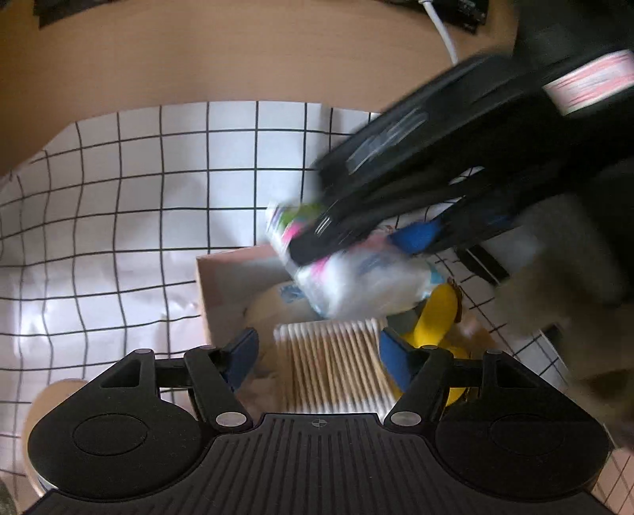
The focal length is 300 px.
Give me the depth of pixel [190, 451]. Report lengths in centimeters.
4.7 centimeters from the camera.

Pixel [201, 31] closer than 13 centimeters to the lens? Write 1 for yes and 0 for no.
0

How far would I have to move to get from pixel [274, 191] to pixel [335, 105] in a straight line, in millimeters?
That's roughly 118 millimeters.

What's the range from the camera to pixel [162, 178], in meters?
I'd say 0.260 meters.

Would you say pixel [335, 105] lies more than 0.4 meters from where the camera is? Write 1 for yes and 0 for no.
0

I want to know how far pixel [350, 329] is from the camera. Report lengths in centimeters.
Close to 19.3 centimeters.

